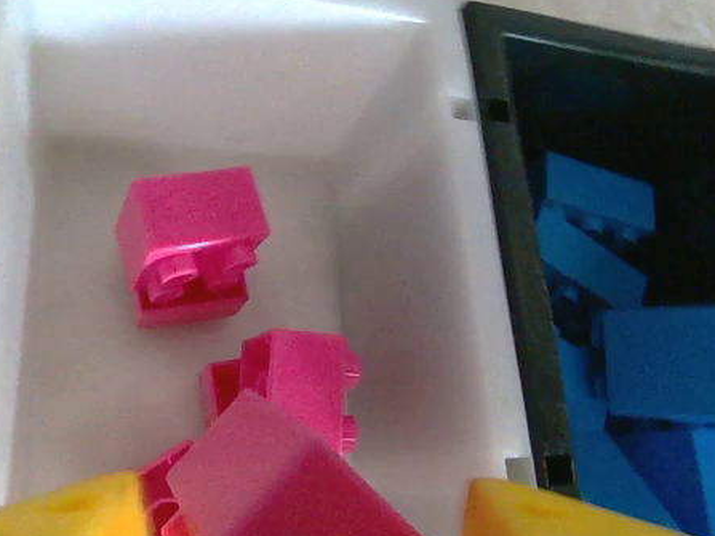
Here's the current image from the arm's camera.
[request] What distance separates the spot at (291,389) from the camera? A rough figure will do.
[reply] Approx. 0.15 metres
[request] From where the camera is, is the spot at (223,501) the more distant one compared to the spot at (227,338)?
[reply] No
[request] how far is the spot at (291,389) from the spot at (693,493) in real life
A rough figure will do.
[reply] Approx. 0.12 metres
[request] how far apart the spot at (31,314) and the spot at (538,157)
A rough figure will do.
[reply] Approx. 0.18 metres
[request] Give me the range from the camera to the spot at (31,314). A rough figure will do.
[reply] Approx. 0.18 metres
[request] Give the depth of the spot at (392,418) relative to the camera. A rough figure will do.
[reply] Approx. 0.18 metres
